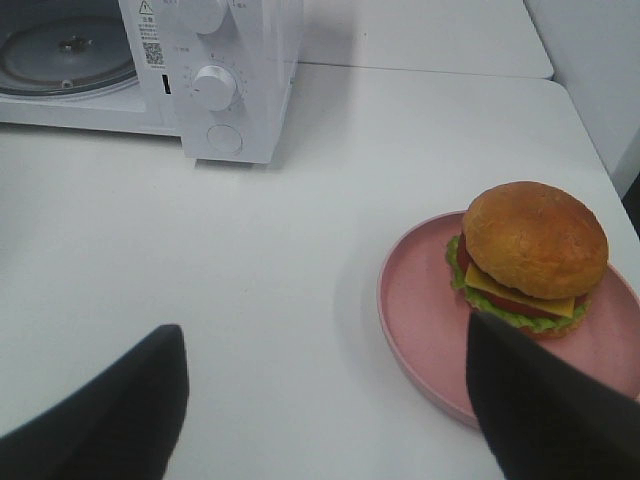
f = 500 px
the burger at <533, 251> lateral position vs fingertips: 15 cm right
Euclidean distance to the salmon-pink plate at <425, 310> from fingertips: 31 cm
fingertip plane to the burger at <533, 251>: 23 cm
